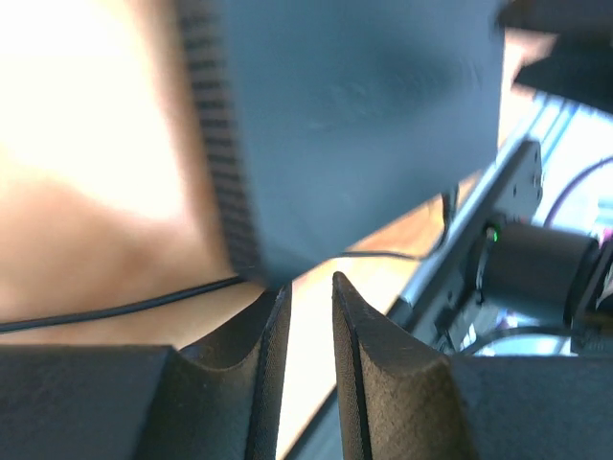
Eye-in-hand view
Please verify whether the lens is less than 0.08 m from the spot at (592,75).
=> nope
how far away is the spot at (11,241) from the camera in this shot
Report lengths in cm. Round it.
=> approximately 9 cm
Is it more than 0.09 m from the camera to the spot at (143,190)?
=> yep
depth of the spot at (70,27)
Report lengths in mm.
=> approximately 88 mm
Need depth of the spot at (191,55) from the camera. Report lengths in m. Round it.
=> approximately 0.10 m
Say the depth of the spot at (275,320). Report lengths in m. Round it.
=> approximately 0.10 m
